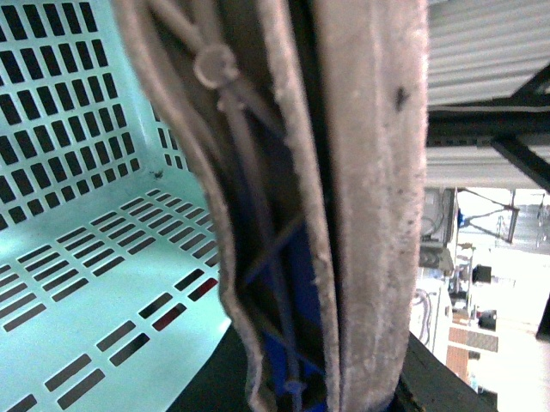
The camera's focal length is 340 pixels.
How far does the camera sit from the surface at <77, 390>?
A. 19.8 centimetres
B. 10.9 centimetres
A

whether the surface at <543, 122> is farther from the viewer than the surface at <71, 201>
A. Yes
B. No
A

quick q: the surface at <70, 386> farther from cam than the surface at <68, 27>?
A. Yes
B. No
B

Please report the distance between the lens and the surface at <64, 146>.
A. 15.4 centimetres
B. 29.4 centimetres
B

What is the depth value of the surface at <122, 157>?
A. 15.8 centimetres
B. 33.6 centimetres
B

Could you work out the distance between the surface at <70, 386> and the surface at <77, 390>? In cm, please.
0.7 centimetres

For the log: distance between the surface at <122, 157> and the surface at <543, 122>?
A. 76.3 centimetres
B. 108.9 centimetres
A

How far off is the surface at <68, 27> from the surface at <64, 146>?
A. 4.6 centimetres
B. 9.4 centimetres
B

